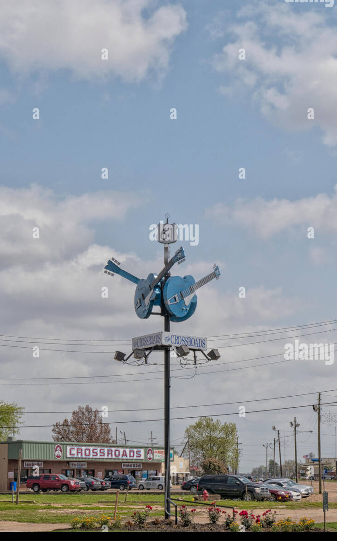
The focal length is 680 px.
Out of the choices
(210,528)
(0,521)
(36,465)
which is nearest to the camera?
(210,528)

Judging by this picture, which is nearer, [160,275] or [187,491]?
[160,275]

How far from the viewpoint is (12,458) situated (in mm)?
64451

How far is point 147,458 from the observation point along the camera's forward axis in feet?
247

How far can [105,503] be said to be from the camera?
37.6 meters

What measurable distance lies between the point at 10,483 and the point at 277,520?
43470mm

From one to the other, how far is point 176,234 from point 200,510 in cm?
1409

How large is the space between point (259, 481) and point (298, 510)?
17706 mm

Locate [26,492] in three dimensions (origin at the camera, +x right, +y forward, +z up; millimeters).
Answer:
(-11504, 55649, -17975)

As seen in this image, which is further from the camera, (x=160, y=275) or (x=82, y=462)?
(x=82, y=462)

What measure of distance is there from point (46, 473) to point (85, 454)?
12922mm

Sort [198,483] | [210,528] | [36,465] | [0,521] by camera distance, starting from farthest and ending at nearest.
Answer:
[36,465] → [198,483] → [0,521] → [210,528]

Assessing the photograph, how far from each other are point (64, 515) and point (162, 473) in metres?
51.5

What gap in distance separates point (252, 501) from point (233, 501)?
1.13 meters

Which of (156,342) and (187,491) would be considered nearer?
(156,342)

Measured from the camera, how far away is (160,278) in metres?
26.9

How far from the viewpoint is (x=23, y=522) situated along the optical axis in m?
25.4

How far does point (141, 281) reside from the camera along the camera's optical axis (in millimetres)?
27965

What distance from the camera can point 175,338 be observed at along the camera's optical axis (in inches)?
1039

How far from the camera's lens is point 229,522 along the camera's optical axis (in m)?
21.9

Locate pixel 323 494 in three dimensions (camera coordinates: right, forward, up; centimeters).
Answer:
(488, 2150, -704)
